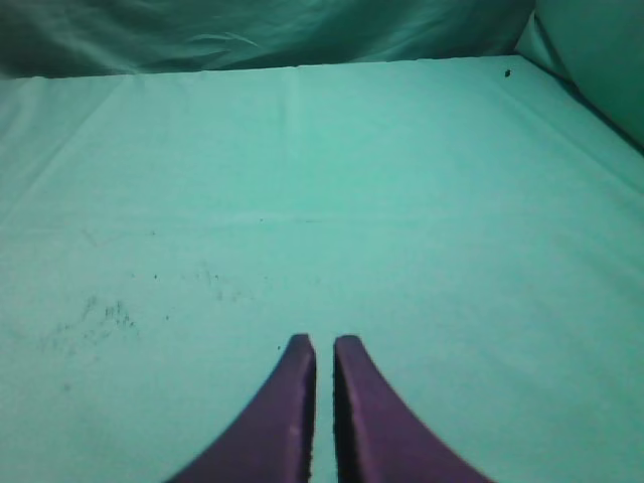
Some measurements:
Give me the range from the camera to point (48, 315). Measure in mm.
326 millimeters

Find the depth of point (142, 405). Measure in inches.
10.6 inches

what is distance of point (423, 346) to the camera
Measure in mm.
290 millimeters

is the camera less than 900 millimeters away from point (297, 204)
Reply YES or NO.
YES

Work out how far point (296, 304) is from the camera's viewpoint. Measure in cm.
32.2 centimeters

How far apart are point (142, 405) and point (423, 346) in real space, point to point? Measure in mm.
160 millimeters

